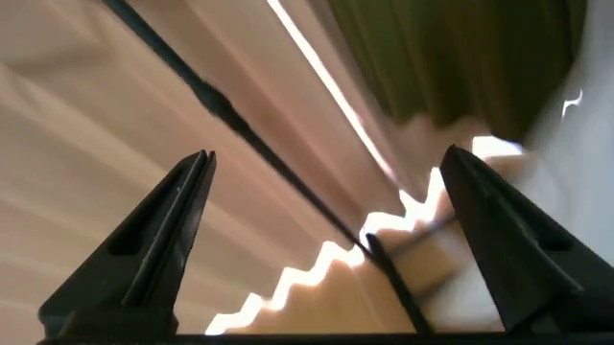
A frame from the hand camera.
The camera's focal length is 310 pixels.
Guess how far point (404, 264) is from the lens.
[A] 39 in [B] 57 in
A
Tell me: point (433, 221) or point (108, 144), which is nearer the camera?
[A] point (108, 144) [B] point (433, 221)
A
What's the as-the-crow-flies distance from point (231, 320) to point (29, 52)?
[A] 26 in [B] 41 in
B
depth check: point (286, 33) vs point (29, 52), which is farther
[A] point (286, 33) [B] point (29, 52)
A
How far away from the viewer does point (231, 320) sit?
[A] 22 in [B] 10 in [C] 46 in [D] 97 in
C
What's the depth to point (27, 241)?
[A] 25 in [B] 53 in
A
